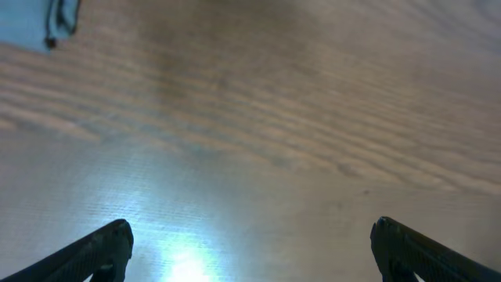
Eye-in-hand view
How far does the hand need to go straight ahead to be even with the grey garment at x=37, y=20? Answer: 14 centimeters
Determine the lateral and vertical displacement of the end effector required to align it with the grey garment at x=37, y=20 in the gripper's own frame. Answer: 16 centimeters left / 7 centimeters up
